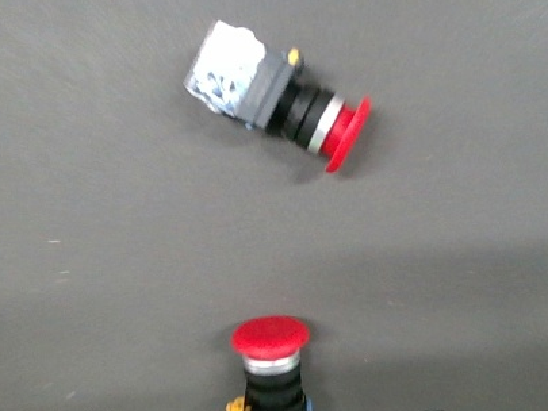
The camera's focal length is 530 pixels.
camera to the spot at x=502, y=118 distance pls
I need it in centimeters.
I'd estimate 26.0cm.
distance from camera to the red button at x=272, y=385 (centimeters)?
25.1cm.
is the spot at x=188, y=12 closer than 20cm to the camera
nope
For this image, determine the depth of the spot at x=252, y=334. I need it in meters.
0.257m or so.
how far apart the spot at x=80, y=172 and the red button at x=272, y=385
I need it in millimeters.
They're about 143mm apart.
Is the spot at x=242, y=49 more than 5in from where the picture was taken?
yep
